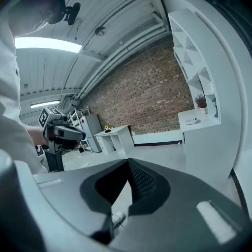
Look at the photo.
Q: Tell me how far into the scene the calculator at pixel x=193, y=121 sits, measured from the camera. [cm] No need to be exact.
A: 60cm.
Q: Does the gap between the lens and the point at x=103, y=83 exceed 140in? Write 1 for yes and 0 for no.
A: 0
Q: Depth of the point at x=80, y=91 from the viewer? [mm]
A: 2699mm.
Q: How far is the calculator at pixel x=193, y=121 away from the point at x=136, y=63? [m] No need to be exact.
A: 1.90m.
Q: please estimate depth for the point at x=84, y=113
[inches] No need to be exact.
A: 136in.
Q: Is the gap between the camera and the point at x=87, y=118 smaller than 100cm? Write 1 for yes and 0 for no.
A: 0
